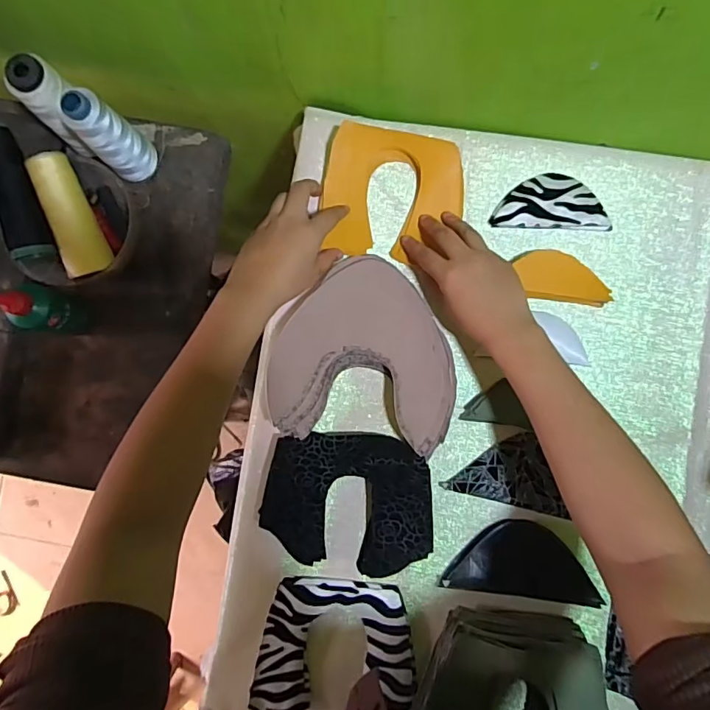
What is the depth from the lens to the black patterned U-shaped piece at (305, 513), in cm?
48.1
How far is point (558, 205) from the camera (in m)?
0.493
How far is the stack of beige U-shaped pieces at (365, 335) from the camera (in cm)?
47.3
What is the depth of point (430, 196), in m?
0.471
